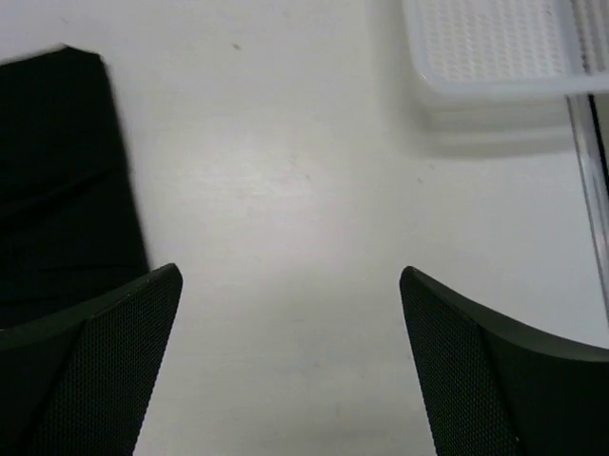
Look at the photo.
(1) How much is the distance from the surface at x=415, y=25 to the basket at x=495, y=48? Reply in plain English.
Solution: About 10.9 centimeters, straight-line.
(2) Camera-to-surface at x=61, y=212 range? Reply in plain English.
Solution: 39.3 centimeters from the camera.
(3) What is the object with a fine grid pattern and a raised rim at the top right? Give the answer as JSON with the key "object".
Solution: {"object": "basket"}
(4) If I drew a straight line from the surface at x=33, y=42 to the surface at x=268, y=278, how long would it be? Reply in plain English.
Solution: Close to 38.7 centimeters.
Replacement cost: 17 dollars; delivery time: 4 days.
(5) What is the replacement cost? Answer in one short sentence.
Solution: The replacement cost is 17 dollars.
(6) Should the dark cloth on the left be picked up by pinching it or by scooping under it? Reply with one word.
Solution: Pinching
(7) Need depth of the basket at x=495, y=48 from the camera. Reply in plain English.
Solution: 43.5 centimeters or so.
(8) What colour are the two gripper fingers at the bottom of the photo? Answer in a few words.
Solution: They are black.
